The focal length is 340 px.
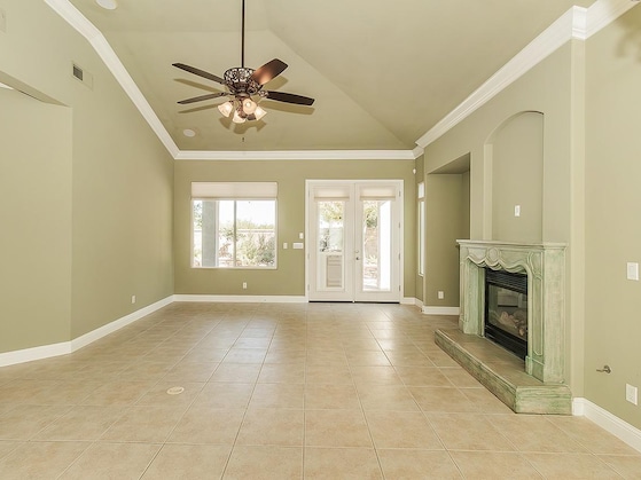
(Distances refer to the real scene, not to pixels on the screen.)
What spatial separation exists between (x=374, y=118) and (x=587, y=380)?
4619mm

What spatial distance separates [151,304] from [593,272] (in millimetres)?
6036

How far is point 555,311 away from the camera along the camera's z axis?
275cm

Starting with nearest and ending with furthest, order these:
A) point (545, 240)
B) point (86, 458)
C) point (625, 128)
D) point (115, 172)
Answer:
point (86, 458) < point (625, 128) < point (545, 240) < point (115, 172)

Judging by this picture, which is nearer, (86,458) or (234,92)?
(86,458)

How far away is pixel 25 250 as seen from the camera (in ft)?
11.5

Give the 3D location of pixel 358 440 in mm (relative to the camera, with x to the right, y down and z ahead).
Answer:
(249, 1352, 2283)

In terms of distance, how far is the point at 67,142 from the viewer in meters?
3.69

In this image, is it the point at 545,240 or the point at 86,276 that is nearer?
the point at 545,240

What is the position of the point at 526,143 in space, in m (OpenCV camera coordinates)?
(2.01, -0.94, 3.42)

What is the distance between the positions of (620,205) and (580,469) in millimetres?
1701

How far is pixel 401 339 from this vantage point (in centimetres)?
456

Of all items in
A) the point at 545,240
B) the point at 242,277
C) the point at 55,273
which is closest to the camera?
the point at 545,240

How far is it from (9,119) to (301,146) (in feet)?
14.4

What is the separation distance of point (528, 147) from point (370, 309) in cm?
384

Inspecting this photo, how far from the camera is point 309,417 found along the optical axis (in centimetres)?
255

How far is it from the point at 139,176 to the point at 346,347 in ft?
13.8

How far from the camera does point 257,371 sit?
11.1ft

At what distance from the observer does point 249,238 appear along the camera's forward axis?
690 cm

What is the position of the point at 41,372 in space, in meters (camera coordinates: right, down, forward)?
(-2.79, 1.33, 3.21)

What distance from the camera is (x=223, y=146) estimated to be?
6.60 metres

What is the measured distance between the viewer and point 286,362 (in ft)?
12.0

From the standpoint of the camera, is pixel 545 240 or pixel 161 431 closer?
pixel 161 431
